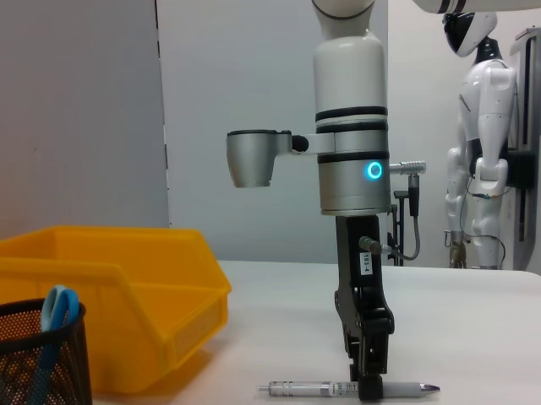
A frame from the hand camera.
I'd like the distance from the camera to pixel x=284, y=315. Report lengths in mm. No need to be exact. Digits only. 619
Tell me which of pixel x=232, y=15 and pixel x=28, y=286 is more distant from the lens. pixel x=232, y=15
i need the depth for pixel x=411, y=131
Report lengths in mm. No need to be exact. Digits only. 2544
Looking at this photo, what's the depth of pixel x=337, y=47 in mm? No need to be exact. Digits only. 395
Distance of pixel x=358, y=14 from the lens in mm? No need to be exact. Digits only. 400
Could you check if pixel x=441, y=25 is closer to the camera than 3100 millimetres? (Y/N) Y
